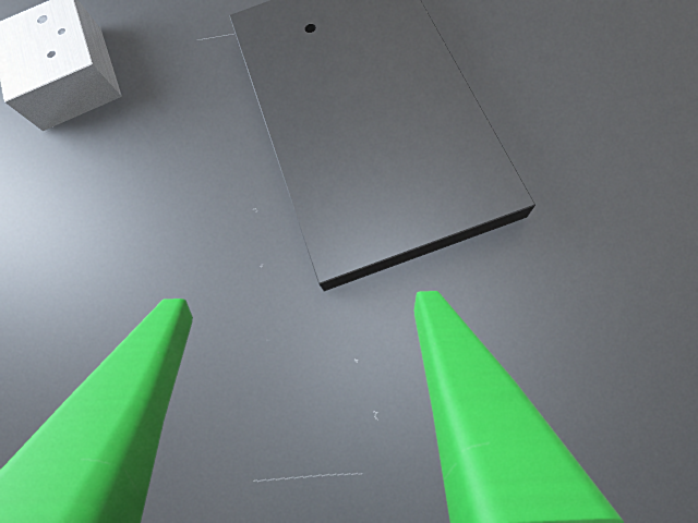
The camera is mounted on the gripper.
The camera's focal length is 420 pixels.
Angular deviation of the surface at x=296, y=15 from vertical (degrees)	90°
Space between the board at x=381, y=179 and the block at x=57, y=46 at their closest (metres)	0.080 metres
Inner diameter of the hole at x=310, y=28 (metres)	0.007 metres
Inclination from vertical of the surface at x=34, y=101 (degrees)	0°
